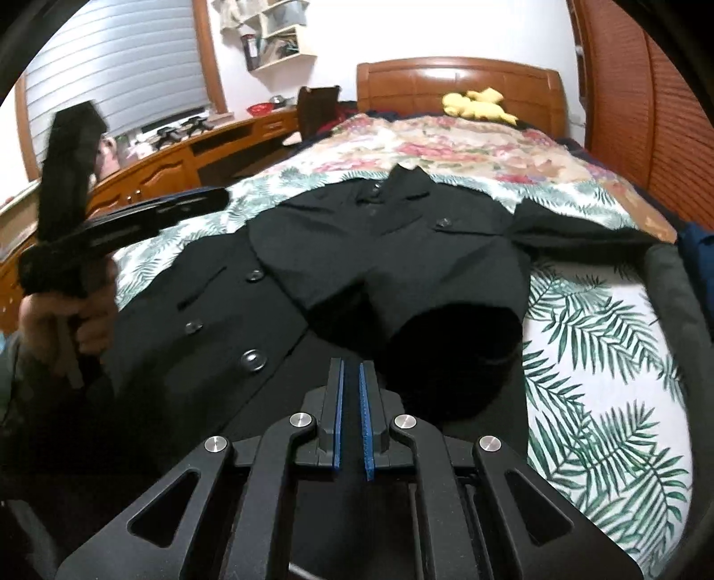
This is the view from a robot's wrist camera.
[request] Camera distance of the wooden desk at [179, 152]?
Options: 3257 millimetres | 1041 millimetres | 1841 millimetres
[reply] 1041 millimetres
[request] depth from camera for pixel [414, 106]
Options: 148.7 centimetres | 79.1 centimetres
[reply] 148.7 centimetres
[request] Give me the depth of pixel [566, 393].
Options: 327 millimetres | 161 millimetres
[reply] 161 millimetres
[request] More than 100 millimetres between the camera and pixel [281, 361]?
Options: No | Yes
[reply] Yes
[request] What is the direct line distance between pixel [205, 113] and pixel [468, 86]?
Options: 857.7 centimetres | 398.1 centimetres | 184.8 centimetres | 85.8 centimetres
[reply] 184.8 centimetres
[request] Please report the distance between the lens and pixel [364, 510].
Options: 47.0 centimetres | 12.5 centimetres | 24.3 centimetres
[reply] 12.5 centimetres
